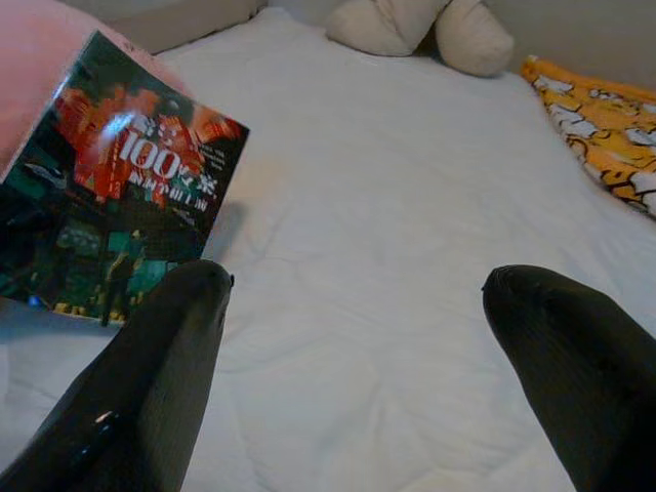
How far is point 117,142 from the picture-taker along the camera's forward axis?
308mm

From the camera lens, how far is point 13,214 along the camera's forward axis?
268mm

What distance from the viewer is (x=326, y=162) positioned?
557 mm

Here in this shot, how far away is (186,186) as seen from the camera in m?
0.34

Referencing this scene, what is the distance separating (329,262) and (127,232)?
0.18 m

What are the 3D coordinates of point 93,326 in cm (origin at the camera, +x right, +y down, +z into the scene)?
(-17.3, 6.1, 30.5)

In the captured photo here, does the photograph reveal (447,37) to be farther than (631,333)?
Yes

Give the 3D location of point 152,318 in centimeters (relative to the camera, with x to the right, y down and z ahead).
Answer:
(-3.1, 1.3, 7.2)

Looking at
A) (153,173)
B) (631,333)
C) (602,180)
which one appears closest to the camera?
(631,333)

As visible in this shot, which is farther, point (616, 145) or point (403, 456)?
point (616, 145)

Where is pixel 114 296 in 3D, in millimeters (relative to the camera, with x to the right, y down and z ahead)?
(-157, 38, 302)

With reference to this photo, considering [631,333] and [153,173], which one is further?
[153,173]

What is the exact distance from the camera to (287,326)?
0.34 meters

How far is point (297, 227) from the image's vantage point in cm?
44.0

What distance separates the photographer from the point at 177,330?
7.0cm

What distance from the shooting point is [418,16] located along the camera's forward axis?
0.97 metres

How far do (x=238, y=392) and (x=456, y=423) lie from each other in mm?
157

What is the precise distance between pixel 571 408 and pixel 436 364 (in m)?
0.27

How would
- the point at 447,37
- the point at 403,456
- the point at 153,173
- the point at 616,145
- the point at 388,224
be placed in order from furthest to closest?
the point at 447,37 → the point at 616,145 → the point at 388,224 → the point at 153,173 → the point at 403,456

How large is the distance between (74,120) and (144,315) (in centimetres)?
28.1

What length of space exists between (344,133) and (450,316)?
1.176 feet

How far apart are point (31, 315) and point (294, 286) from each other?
20.1 centimetres

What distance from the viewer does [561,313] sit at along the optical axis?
75 millimetres
